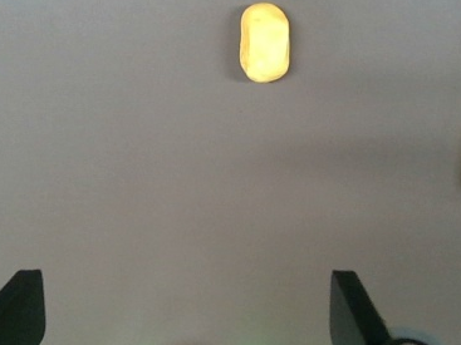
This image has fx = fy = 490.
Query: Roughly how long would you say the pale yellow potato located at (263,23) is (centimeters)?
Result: 9.2cm
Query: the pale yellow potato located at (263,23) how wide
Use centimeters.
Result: 5.4cm
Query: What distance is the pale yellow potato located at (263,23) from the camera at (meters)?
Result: 0.558m
